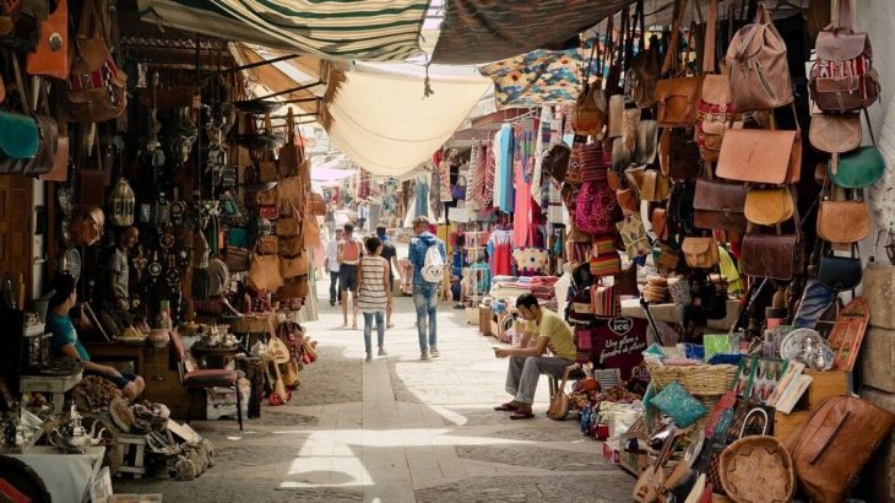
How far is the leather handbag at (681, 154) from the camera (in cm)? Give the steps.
Edge pixels: (678, 128), (678, 179)
Real size ≈ 32.2 cm
Size in pixels = 179 − 128 = 51 px
Focal length ≈ 1180 px
Distance = focal length × real size ÷ size in pixels = 1180 × 32.2 ÷ 51 = 745.0 cm
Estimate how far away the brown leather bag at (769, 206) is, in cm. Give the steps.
Edge pixels: (743, 206), (795, 206)
Real size ≈ 26.4 cm
Size in pixels = 795 − 743 = 52 px
Distance = focal length × real size ÷ size in pixels = 1180 × 26.4 ÷ 52 = 599.1 cm
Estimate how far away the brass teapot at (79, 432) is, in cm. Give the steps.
Edge pixels: (47, 429), (106, 429)
Real size ≈ 30.4 cm
Size in pixels = 106 − 47 = 59 px
Distance = focal length × real size ÷ size in pixels = 1180 × 30.4 ÷ 59 = 608.0 cm
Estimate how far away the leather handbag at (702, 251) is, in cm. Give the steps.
Edge pixels: (681, 252), (718, 252)
Real size ≈ 23.0 cm
Size in pixels = 718 − 681 = 37 px
Distance = focal length × real size ÷ size in pixels = 1180 × 23.0 ÷ 37 = 733.5 cm
